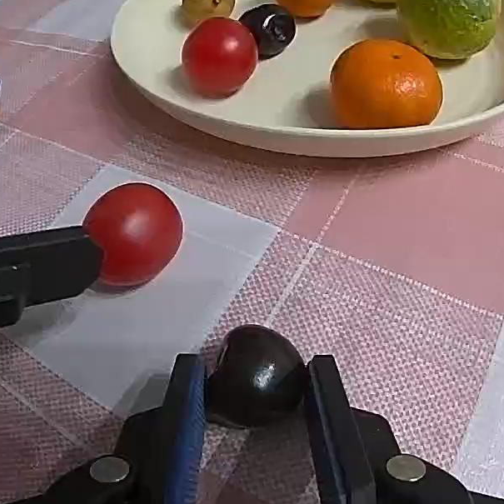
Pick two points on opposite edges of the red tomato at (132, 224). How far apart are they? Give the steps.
True span ≈ 2.9 cm
Edges: (121, 185), (149, 280)
Apparent span = √((149 - 121)² + (280 - 185)²) = 99 px
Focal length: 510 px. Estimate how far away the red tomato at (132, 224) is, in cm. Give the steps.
Distance = focal length · true span / apparent span = 510 · 2.9 / 99 = 14.9 cm
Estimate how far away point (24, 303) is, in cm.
10.1
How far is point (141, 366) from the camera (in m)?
0.14
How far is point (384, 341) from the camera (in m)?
0.14
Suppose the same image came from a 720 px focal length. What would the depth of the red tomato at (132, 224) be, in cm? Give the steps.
Distance = focal length · true span / apparent span = 720 · 2.9 / 99 = 21.1 cm
